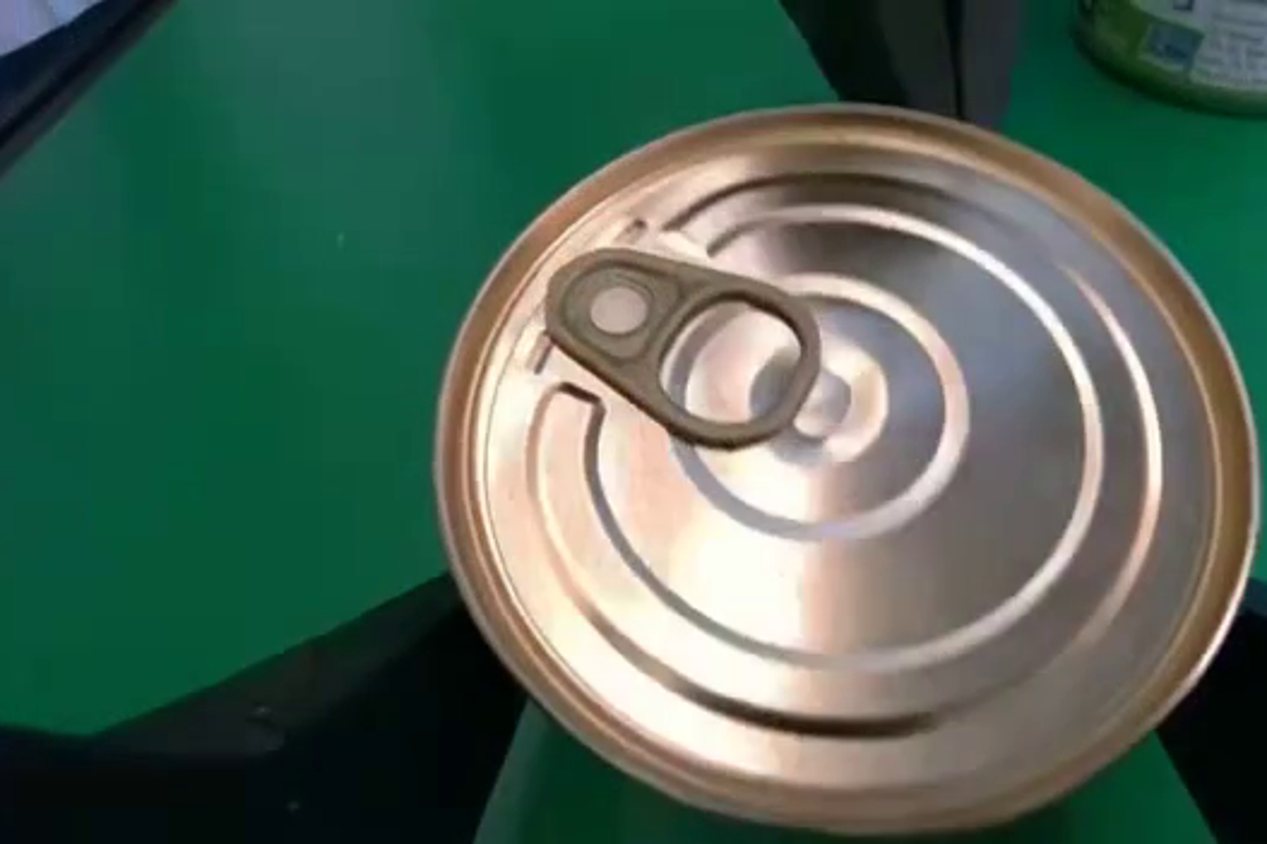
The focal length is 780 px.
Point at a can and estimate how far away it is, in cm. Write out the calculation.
Position in the image: (845, 482)
Opposite edges: (436, 470), (1258, 470)
Size in the image = 1258 - 436 = 822 px
True size ~ 8.8 cm
Depth = focal length * true size / size in the image = 780 * 8.8 / 822 = 8.4 cm
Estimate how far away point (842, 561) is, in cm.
8.3
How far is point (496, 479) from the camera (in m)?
0.085
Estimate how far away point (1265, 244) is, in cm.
17.1
